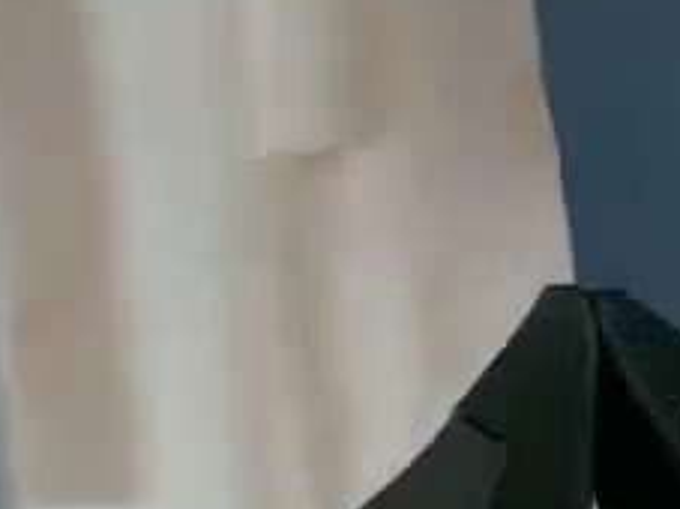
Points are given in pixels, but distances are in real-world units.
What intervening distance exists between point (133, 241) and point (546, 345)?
247mm

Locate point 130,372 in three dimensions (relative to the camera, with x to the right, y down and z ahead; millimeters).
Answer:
(-65, 37, 334)

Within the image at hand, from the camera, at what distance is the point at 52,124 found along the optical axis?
12.35 inches

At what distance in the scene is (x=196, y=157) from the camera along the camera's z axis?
30.9cm

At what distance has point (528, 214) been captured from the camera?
0.977 feet

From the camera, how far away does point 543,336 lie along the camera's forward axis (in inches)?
3.50

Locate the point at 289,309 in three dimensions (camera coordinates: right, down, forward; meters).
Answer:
(-0.015, 0.017, 0.319)

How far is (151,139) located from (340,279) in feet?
0.24

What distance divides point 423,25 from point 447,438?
0.755 feet

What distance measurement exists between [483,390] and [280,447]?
0.855 feet

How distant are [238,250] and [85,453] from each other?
0.09m

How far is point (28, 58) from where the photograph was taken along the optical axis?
1.013 ft

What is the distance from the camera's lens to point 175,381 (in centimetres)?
33.2

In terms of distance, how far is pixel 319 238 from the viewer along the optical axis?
31.0 centimetres

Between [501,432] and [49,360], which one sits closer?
[501,432]

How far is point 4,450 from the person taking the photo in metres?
0.35

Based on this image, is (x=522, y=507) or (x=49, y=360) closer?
(x=522, y=507)

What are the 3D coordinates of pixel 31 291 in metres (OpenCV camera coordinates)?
(-0.096, 0.011, 0.331)

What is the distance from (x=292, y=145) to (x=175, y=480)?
120mm

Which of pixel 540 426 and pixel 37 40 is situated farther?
pixel 37 40

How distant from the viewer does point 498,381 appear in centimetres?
8.0
